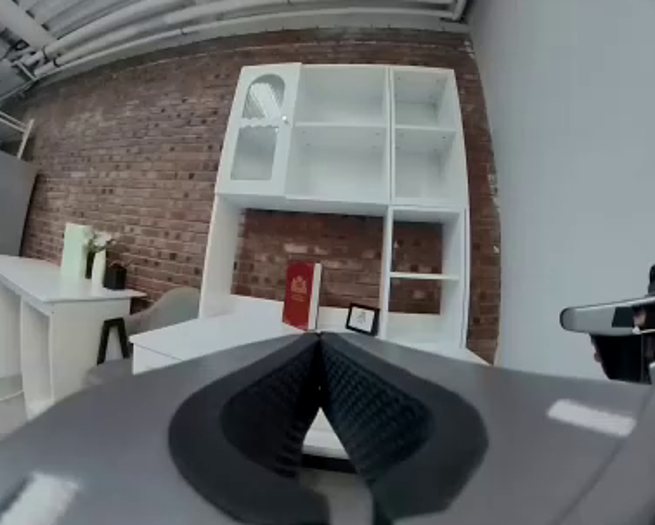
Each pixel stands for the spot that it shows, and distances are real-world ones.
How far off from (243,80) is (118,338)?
1.410 m

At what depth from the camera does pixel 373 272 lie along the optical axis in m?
1.256

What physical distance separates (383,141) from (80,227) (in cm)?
176.6

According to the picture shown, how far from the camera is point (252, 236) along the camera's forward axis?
4.294ft

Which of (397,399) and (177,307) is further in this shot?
(177,307)

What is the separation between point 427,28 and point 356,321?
1.916 m

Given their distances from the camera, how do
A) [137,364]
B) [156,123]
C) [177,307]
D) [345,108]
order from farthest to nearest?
[156,123]
[177,307]
[345,108]
[137,364]

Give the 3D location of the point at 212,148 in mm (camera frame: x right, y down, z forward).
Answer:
(-683, -652, 1351)

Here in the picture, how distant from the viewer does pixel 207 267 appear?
3.285 feet

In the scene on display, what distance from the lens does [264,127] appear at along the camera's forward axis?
0.985 meters

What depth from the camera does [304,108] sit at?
1.084 m

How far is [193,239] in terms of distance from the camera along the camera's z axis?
1340 mm

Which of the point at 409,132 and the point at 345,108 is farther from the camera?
the point at 345,108

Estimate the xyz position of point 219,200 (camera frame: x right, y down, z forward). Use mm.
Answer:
(-451, -248, 1012)

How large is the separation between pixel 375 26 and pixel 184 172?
5.249 ft

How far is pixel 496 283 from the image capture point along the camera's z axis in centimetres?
120.3

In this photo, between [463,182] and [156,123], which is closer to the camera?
[463,182]

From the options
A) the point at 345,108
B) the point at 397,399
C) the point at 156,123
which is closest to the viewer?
the point at 397,399

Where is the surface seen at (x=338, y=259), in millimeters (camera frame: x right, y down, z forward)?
(54, -16, 1269)

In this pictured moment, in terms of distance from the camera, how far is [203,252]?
1.332m

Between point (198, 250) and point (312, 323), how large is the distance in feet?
2.478

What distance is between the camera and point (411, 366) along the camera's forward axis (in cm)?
8.5

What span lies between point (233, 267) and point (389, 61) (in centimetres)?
152.0
